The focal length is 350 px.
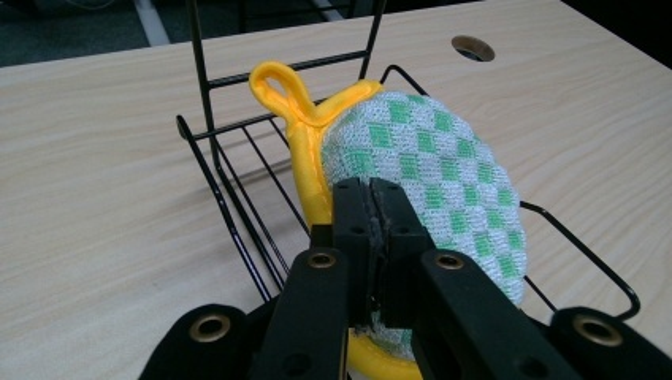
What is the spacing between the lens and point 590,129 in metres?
0.32

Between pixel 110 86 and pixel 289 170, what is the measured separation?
0.15m

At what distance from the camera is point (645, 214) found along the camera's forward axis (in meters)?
0.27

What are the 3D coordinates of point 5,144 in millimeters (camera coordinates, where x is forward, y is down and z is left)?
(211, -28, 204)

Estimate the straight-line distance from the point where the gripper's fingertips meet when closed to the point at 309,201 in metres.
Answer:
0.02

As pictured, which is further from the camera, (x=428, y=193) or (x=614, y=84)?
(x=614, y=84)

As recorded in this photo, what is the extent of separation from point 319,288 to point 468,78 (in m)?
0.33

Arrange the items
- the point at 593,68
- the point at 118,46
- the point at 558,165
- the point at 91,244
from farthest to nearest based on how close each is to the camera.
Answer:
1. the point at 118,46
2. the point at 593,68
3. the point at 558,165
4. the point at 91,244

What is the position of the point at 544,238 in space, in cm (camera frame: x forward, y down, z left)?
(23.6, 3.3, -14.3)

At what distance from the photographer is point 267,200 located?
218 millimetres

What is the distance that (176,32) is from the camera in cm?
140.0

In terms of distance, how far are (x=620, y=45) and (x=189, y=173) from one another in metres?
0.55

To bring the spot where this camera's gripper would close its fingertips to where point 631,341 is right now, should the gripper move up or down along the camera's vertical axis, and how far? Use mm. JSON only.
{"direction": "down", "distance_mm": 16}

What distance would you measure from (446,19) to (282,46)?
0.21 m

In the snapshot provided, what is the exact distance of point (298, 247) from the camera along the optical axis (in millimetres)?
203

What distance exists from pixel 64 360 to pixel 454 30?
1.440 ft

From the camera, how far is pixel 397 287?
8.0 cm

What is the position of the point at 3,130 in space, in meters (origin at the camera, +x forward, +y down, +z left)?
(0.217, -0.038, 0.211)

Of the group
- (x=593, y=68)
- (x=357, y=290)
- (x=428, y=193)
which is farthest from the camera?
(x=593, y=68)

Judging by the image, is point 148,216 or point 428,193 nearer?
point 428,193

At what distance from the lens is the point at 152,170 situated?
21.8 centimetres

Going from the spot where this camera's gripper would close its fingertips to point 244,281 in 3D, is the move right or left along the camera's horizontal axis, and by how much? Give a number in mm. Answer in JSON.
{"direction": "left", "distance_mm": 59}

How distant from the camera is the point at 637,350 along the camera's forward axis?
52mm

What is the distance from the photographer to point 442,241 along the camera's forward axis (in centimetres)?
11.7

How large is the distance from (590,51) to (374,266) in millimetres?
494

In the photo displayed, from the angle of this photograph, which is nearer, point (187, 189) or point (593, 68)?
point (187, 189)

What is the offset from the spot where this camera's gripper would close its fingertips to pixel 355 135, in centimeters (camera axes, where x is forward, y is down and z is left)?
(0.8, -2.7, 0.3)
